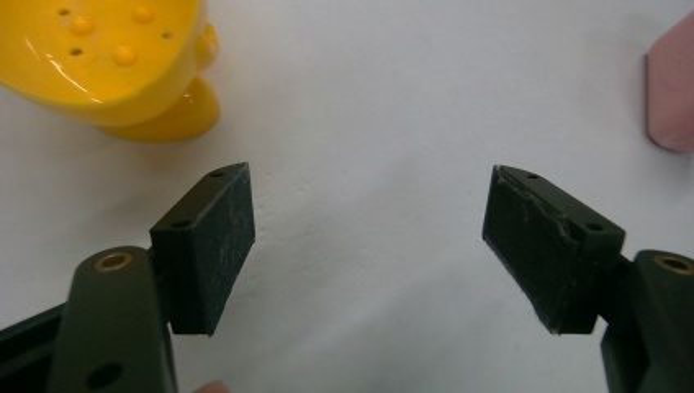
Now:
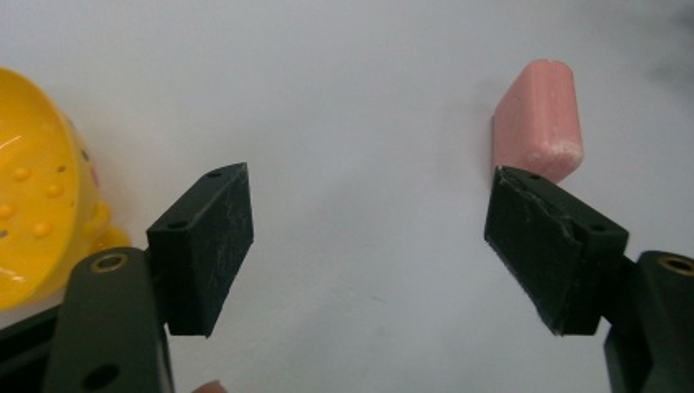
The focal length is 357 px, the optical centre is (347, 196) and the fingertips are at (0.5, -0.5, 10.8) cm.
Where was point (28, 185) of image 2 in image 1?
[111, 3]
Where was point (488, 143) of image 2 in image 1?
[641, 83]
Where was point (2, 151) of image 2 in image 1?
out of view
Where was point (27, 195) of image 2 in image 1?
[109, 12]
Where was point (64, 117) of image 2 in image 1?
out of view
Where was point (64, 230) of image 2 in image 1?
[152, 63]
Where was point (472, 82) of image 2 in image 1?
[621, 15]
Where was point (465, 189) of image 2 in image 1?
[615, 129]
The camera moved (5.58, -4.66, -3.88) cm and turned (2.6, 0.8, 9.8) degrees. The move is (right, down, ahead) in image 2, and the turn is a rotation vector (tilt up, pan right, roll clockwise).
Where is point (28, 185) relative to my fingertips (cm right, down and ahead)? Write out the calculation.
Match in image 1: (111, 3)
Lens distortion: small
Without the rotation = (111, 3) rotated by (-2.6, -0.8, -9.8) degrees = (81, 64)
Parallax in y = 64 - 185 = -121 px
Pixels from centre = 64 - 196 = -132 px
Depth = (focal length * move down - pixels from centre * move ahead) / parallax = (357 * (-4.66) - (-132) * (-3.88)) / (-121) = (-1663.62 - 512.16) / (-121) = -2175.78 / (-121) = 18.0 cm
Right of the camera ≈ -16.3 cm
Down from the camera ≈ -0.6 cm
Offset = (right, down, depth) - fingertips = (-16.3, -0.6, 18.0) - (0.5, -0.5, 10.8) = (-16.8, -0.1, 7.2) cm
Between the fingers? no
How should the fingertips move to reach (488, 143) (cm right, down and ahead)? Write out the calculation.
Match in image 1: (641, 83)
Lens distortion: small
Without the rotation = (641, 83) rotated by (-2.6, -0.8, -9.8) degrees = (607, 55)
Parallax in x = 607 - 488 = 119 px
Pixels from centre = 607 - 347 = 260 px
Depth = (focal length * move right - pixels from centre * move ahead) / parallax = (357 * 5.58 - 260 * (-3.88)) / 119 = (1992.06 - (-1008.8)) / 119 = 3000.86 / 119 = 25.2 cm
Right of the camera = (x - centre x) * depth / focal length = (488 - 347) * 25.2 / 357 = 10.0 cm
Down from the camera = (y - centre y) * depth / focal length = (143 - 196) * 25.2 / 357 = -3.7 cm
Offset = (right, down, depth) - fingertips = (10.0, -3.7, 25.2) - (0.5, -0.5, 10.8) = (9.5, -3.2, 14.4) cm
Between the fingers? no
